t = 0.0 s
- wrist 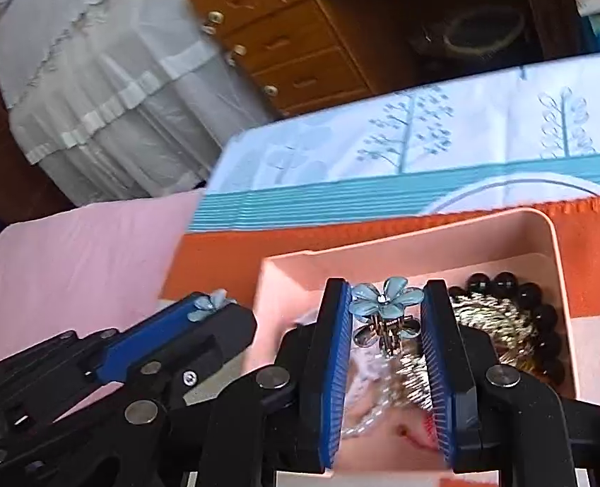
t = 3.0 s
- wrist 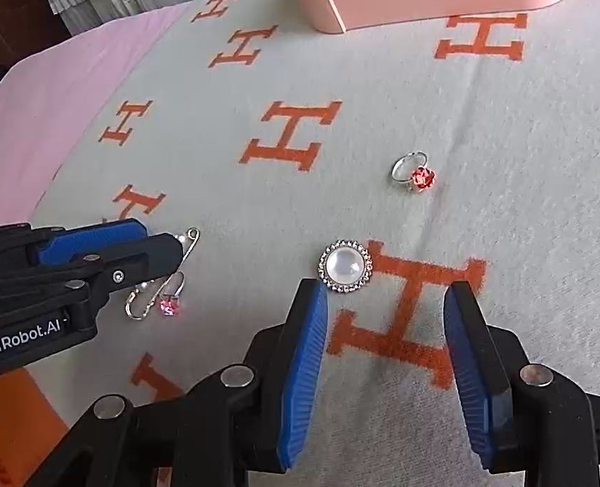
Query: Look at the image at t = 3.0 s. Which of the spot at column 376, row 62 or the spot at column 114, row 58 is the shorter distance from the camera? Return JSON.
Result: {"estimate": "spot at column 376, row 62"}
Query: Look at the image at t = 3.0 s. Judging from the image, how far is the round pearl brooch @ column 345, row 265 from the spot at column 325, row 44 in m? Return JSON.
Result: {"estimate_m": 0.155}
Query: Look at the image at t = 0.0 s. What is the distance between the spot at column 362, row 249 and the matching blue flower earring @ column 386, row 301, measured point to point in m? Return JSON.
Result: {"estimate_m": 0.125}
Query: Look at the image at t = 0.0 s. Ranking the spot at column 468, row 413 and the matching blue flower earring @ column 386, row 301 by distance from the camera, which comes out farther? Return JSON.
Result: {"estimate": "matching blue flower earring @ column 386, row 301"}
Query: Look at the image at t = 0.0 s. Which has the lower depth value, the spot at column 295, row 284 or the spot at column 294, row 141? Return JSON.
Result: {"estimate": "spot at column 295, row 284"}
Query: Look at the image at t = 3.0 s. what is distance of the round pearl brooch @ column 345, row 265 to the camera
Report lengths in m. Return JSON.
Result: {"estimate_m": 0.157}
